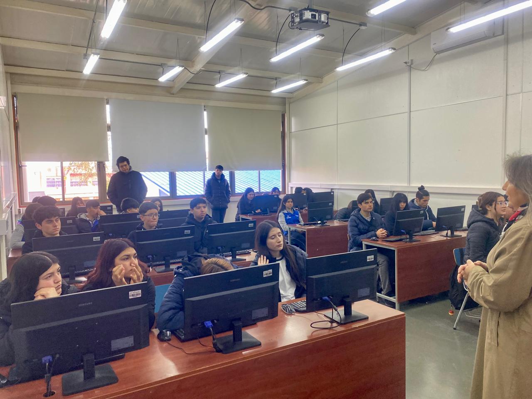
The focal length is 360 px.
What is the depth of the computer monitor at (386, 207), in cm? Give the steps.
Edges: (386, 197), (384, 215)
Actual size ≈ 31.1 cm
Size in pixels = √((386 − 384)² + (215 − 197)²) = 18 px
Depth = focal length × actual size / size in pixels = 360 × 31.1 / 18 = 622.0 cm
